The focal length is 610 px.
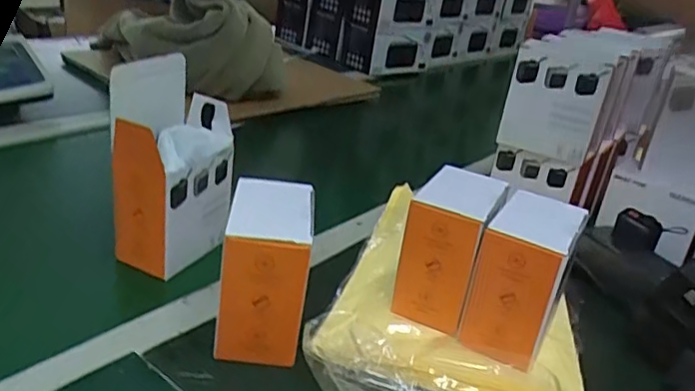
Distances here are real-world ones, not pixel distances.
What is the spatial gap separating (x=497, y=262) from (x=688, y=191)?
30.2cm

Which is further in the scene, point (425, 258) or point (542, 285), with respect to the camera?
point (425, 258)

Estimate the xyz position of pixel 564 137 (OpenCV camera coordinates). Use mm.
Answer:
(235, -63, 662)

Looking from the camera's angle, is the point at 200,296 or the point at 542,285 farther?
the point at 200,296

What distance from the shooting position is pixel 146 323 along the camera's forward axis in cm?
49.3

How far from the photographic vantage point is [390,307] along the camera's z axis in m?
0.54

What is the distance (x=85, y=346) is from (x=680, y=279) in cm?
48.4

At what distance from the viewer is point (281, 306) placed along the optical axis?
0.45 metres

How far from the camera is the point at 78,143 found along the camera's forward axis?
0.74m

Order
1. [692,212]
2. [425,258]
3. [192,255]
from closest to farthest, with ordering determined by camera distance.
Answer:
[425,258]
[192,255]
[692,212]

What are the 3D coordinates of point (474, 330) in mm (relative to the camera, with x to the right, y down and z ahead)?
(102, 109, 492)

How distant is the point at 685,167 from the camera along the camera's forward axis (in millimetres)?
646

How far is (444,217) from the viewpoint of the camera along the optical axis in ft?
1.58

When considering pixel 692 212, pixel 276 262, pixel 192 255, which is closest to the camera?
pixel 276 262

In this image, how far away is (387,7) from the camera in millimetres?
1184

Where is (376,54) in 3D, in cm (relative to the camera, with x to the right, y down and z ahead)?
(6.2, -29.7, 128.9)

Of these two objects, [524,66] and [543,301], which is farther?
[524,66]

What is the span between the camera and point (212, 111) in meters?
0.58

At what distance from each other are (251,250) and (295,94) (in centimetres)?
86.4

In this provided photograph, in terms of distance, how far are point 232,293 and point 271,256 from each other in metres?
0.04

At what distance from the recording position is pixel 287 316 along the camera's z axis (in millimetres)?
457

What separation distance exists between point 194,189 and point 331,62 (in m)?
0.87

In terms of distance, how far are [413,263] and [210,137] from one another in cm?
22.4
